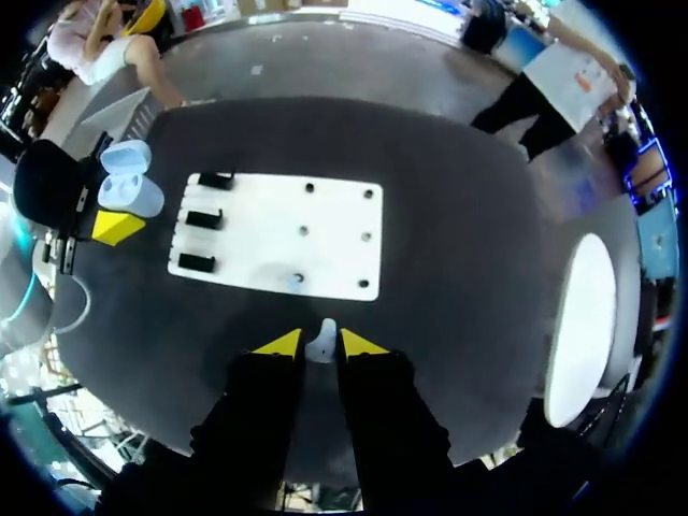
camera range to the point at (392, 292): 11.0 inches.
direct distance the point at (318, 321)–the point at (417, 108): 60.1 inches.
lens-to-point at (468, 190) distance: 12.2 inches.
the point at (232, 323) depth: 10.5 inches.
the point at (392, 292) → the point at (260, 319) length: 6.7 inches.
